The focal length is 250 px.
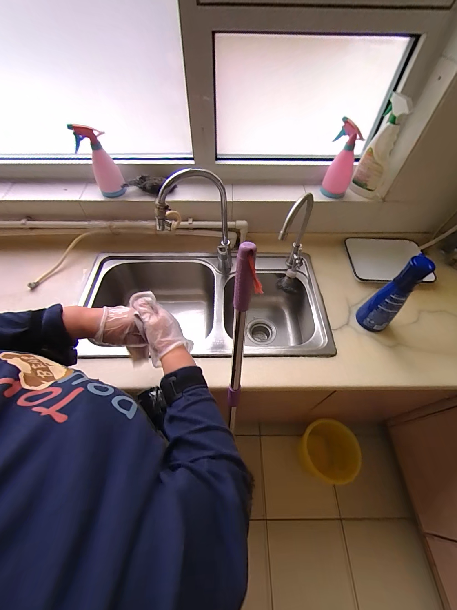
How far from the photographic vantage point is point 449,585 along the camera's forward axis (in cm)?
90.1

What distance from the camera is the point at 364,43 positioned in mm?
627

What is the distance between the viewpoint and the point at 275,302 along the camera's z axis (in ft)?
3.117

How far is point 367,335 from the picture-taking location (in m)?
0.730

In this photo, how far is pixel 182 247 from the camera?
90.4cm

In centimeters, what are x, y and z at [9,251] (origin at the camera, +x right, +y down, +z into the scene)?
(-73.5, -18.0, 83.3)

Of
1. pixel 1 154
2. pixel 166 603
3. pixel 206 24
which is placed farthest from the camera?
pixel 1 154

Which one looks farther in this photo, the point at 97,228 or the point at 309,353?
the point at 97,228

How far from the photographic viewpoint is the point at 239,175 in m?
0.863

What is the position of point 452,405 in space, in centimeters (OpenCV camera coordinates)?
(81.3, 36.3, 89.9)

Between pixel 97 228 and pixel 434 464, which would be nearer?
pixel 97 228

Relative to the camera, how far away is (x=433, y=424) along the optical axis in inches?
45.02

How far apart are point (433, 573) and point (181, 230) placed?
1662 millimetres

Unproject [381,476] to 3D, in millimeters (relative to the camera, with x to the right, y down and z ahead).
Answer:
(743, 830, 1201)

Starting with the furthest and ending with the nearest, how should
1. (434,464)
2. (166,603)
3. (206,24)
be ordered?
(434,464)
(206,24)
(166,603)

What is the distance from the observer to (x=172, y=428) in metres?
0.378

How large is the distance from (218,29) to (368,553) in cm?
187.9

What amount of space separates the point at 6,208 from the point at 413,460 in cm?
191.7

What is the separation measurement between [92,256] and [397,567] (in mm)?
1707

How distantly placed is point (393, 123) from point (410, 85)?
0.346 ft

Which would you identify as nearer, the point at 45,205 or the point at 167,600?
the point at 167,600

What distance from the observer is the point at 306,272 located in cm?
86.5

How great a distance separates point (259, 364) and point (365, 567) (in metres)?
1.088
